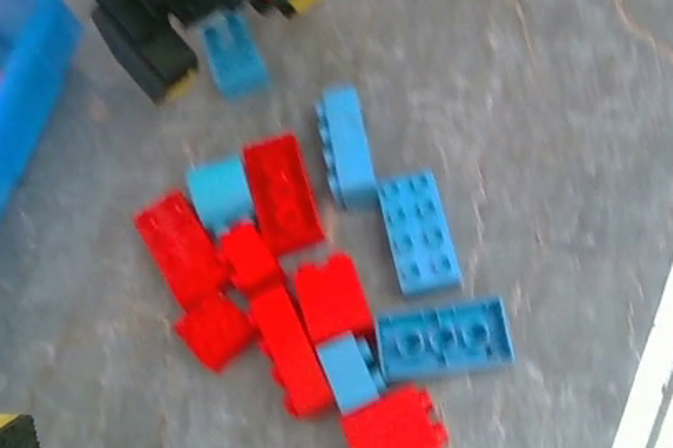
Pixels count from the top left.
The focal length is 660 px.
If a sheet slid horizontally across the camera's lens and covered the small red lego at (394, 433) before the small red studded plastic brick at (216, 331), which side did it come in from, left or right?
Right.
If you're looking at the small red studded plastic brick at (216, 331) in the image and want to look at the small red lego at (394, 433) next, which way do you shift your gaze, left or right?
Right.
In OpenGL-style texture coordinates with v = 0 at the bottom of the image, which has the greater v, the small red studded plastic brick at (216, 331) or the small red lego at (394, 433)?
The small red studded plastic brick.
